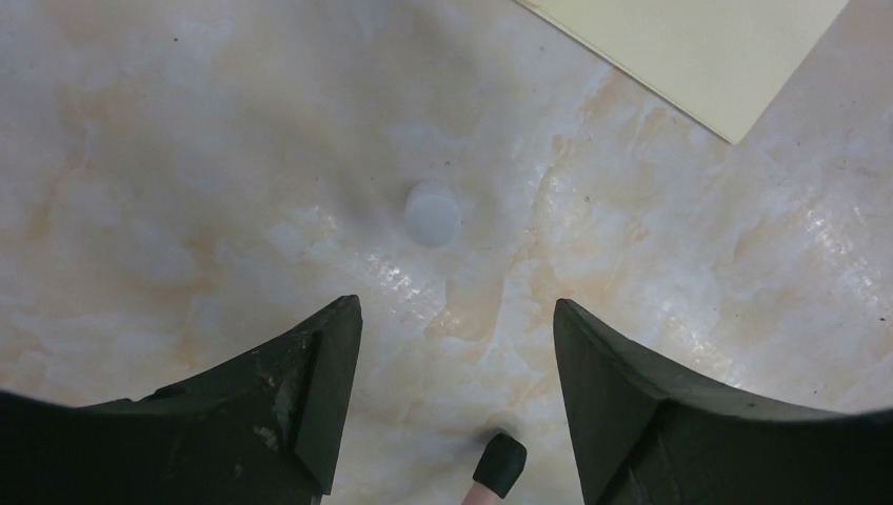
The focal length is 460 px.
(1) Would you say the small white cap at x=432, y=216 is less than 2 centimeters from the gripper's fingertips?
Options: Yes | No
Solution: No
